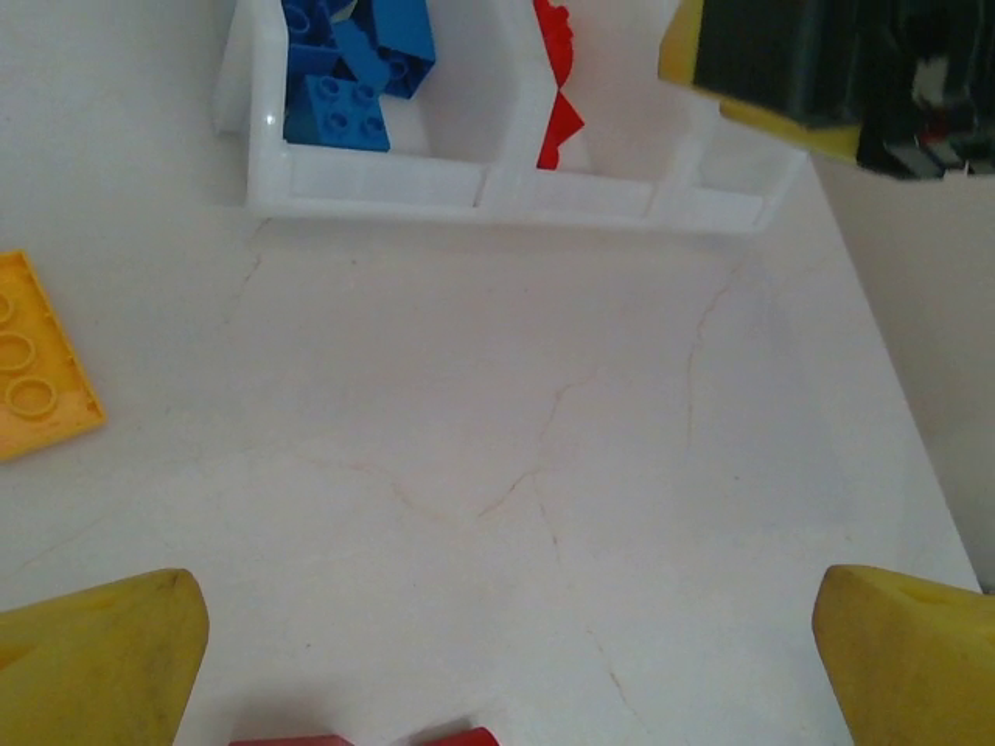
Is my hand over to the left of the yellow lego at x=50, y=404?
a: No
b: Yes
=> a: No
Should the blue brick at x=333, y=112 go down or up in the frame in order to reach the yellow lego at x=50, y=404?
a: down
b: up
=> a: down
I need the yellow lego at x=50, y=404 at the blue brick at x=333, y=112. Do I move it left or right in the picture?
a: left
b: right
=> b: right
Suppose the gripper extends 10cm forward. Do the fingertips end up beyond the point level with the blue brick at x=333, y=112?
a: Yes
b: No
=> b: No
